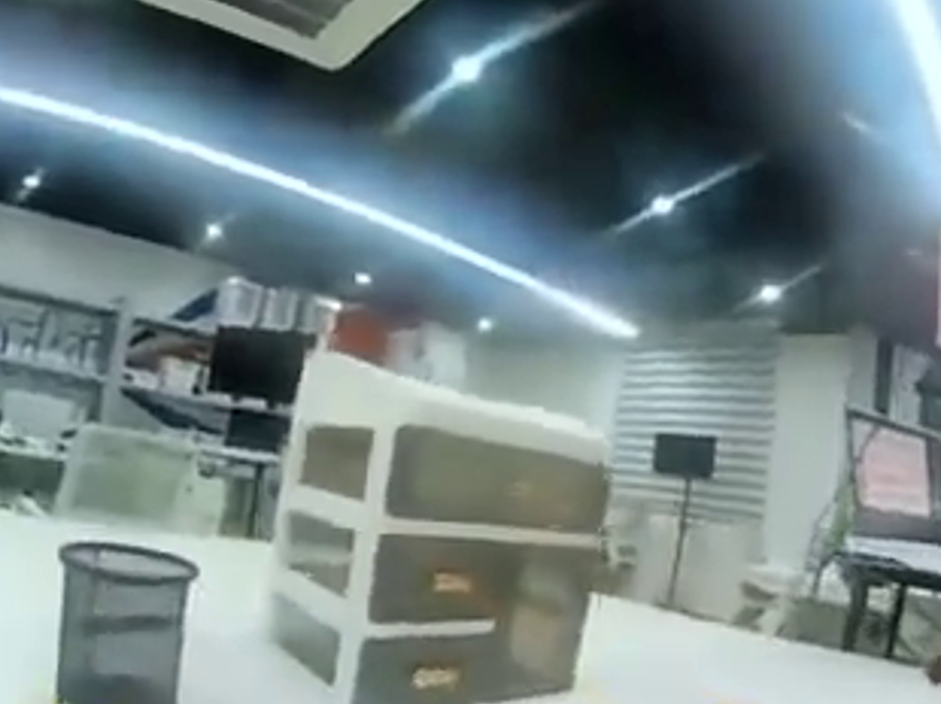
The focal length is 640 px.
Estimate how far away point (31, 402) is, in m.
3.261
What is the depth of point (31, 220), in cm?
442.1
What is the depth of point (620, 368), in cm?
585.1
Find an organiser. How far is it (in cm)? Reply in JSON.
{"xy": [441, 535], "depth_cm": 41.9}
